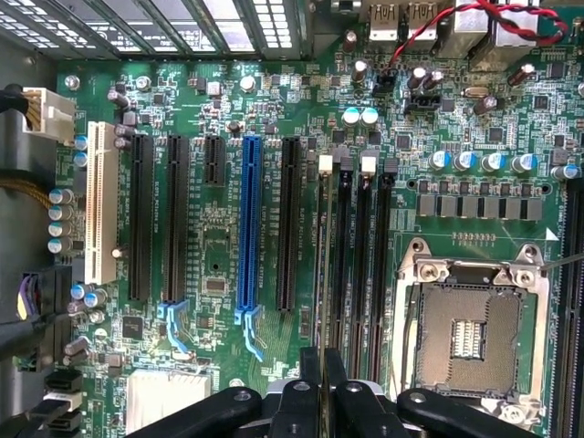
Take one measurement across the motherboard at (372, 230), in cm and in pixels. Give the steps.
Physical size ≈ 27.4 cm
Edge pixels: (51, 232), (574, 230)
Apparent size = √((574 - 51)² + (232 - 230)²) = 523 px
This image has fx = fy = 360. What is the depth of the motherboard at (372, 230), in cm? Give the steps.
Distance = focal length × physical size / apparent size = 360 × 27.4 / 523 = 18.9 cm
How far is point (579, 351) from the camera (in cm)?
18.0
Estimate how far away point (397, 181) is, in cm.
18.8
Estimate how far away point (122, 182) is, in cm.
20.0
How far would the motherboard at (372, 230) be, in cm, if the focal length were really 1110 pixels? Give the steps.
Distance = focal length × physical size / apparent size = 1110 × 27.4 / 523 = 58.2 cm
